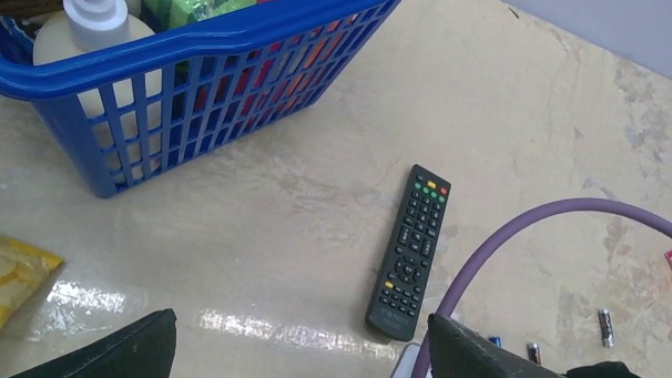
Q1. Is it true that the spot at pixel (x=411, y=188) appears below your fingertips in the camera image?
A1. No.

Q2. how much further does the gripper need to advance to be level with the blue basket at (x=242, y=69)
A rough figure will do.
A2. The along-axis distance from the fingertips to the blue basket works out to 7 inches.

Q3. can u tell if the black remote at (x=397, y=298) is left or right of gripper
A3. The black remote is positioned to the gripper's right.

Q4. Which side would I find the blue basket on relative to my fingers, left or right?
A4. To grasp the blue basket, the jaws have to slide left.

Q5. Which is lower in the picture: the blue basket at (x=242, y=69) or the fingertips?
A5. The fingertips are lower in the picture.

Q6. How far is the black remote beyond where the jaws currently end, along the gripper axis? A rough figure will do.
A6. For the fingertips to be even with the black remote, the arm must advance 6 inches.

